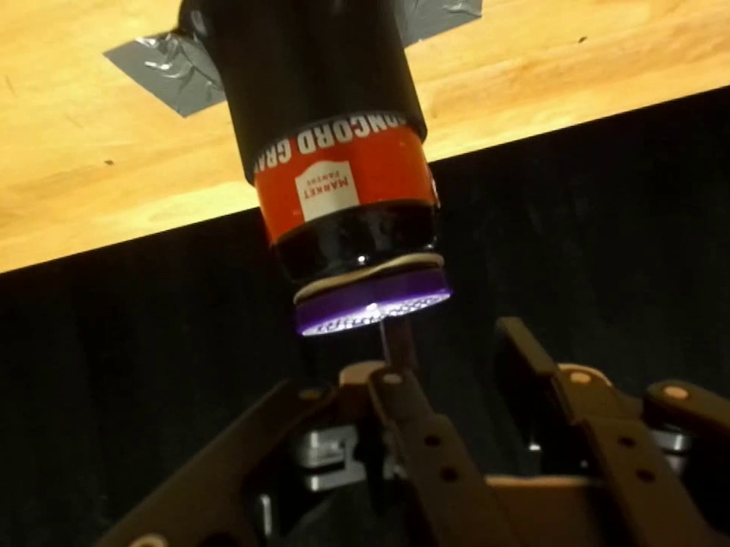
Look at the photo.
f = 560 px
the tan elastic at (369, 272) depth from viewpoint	20.3 centimetres
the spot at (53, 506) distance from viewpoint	70.6 centimetres
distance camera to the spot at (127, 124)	30.2 centimetres
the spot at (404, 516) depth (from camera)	8.6 centimetres
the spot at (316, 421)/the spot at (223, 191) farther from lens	The spot at (223, 191)
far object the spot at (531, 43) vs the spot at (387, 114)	The spot at (531, 43)
